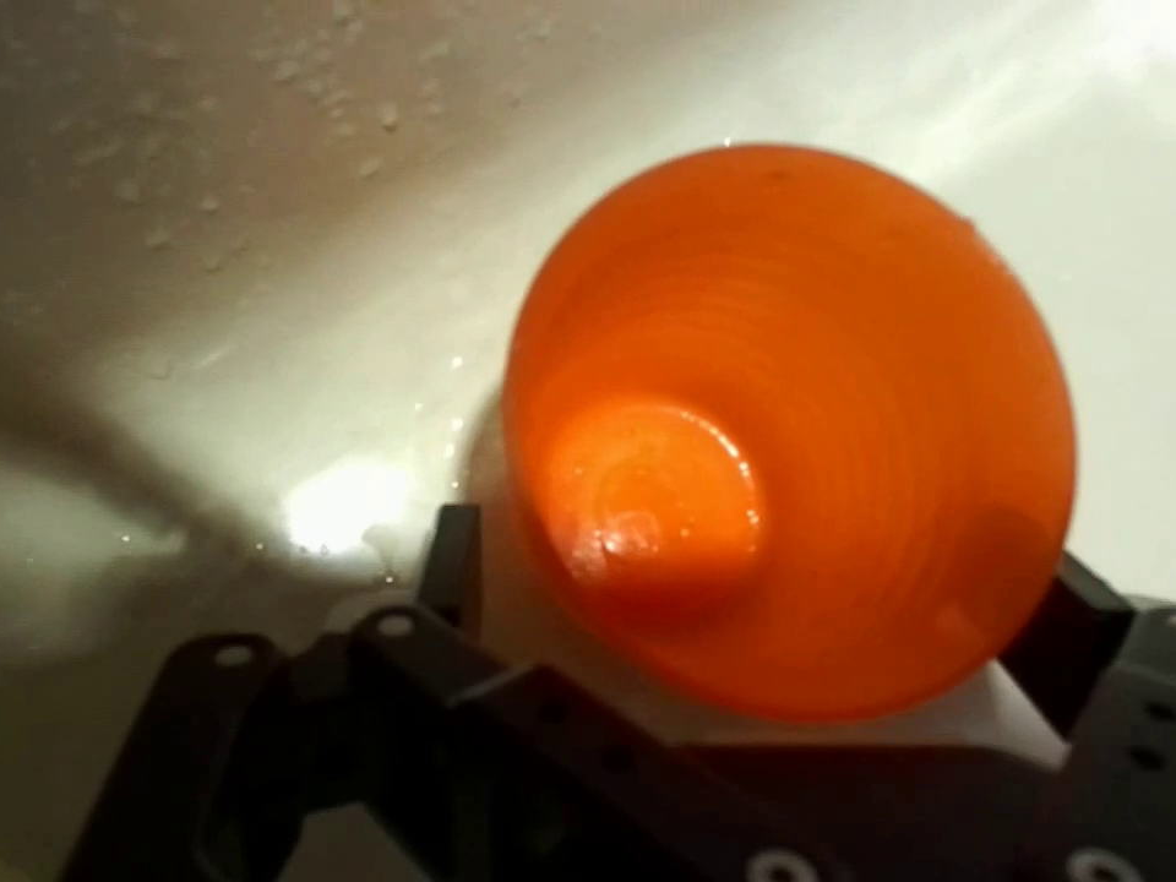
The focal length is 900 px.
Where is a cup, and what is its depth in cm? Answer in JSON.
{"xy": [814, 366], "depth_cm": 16.3}
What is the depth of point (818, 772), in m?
0.09
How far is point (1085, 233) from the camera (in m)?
0.23
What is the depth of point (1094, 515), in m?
0.21
